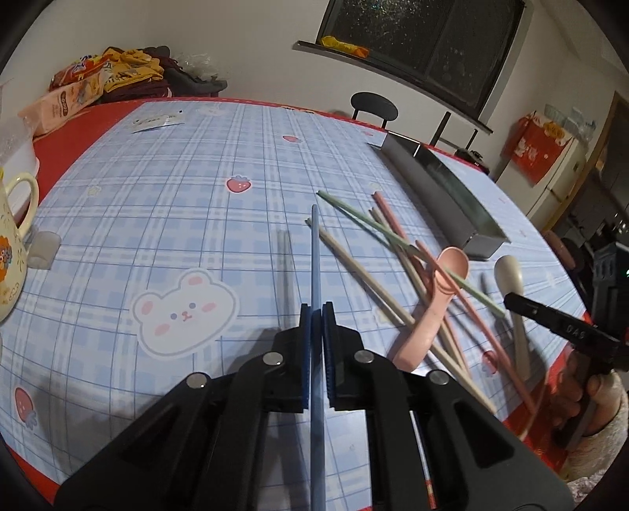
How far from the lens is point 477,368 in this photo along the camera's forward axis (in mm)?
151

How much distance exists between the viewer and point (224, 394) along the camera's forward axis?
6.0 centimetres

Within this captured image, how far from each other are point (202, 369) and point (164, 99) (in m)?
0.547

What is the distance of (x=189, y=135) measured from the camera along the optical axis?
27.3cm

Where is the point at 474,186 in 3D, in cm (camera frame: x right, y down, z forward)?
(40.2, -16.4, 49.6)

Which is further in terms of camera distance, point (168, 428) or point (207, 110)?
point (207, 110)

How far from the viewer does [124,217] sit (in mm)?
154

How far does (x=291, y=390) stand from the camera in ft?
0.207

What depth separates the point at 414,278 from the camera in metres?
0.197

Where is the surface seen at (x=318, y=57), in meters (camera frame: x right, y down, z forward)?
(0.018, -0.968, 0.917)

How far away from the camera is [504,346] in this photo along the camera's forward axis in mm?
173

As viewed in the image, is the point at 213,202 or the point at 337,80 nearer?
the point at 213,202

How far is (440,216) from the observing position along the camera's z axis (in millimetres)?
279

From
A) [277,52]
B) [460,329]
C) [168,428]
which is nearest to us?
[168,428]

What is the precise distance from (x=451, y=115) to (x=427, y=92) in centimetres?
27.9

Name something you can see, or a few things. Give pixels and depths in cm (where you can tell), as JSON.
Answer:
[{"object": "blue chopstick", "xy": [315, 256], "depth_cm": 15.7}, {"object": "yellow mug", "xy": [8, 244]}]

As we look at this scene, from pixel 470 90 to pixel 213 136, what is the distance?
1.935 m

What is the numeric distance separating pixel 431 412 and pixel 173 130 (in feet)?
1.293
